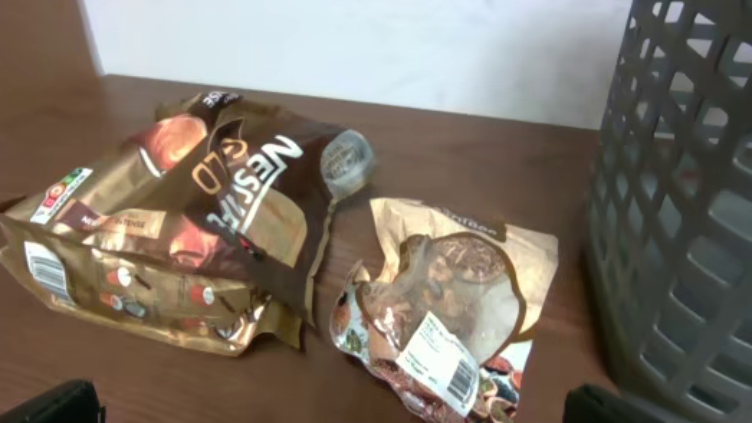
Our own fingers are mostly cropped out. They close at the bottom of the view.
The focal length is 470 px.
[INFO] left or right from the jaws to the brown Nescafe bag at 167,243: Left.
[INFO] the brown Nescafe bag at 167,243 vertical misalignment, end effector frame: 4.7 cm down.
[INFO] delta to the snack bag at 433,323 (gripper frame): 6.0 cm to the right, 9.1 cm down, 15.7 cm forward.
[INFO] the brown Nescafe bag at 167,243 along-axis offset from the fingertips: 17.2 cm.
